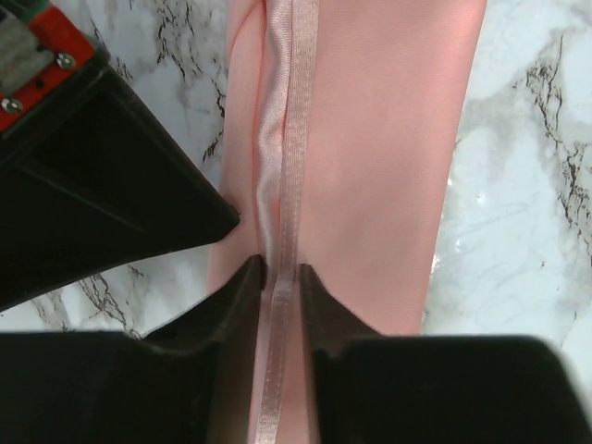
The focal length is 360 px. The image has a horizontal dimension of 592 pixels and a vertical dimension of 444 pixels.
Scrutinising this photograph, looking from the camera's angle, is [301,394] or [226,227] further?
[301,394]

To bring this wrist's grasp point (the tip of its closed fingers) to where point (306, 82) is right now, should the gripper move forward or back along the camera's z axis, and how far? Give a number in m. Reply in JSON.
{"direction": "back", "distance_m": 0.020}

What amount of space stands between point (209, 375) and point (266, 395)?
108 mm

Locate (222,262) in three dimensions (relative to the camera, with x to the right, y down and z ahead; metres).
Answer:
(-0.031, 0.015, 0.149)

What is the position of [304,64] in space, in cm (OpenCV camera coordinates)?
(0.2, -5.7, 12.7)

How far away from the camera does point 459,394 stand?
0.030m

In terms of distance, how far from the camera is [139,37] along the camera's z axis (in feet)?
0.441

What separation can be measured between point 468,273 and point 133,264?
14.6 cm

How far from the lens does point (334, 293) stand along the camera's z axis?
0.502 ft

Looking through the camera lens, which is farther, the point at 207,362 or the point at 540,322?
the point at 540,322

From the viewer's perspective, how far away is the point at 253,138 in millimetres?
135

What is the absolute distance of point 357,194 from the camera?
14.3cm

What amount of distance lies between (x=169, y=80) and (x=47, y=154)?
0.081 metres

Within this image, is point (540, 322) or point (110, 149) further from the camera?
point (540, 322)

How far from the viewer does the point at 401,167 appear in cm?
14.0

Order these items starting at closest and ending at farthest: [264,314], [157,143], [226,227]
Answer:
[157,143] → [226,227] → [264,314]

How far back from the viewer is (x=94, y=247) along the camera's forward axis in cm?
9.6

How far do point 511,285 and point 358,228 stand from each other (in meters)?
0.075

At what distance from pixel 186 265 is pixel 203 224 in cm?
4.5

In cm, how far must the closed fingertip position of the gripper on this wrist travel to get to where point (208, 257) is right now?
3.4

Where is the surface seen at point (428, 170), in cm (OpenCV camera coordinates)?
(5.1, -2.2, 14.1)

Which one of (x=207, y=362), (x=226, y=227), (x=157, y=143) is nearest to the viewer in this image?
(x=207, y=362)

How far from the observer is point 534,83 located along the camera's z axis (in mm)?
136

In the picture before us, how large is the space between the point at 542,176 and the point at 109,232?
15.8 centimetres

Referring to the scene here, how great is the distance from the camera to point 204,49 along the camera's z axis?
135 mm

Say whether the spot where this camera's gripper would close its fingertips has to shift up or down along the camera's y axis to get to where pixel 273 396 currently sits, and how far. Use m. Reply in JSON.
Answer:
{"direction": "down", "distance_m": 0.055}

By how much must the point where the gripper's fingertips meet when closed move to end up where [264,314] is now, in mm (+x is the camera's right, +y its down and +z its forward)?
(-8, 19, 3)
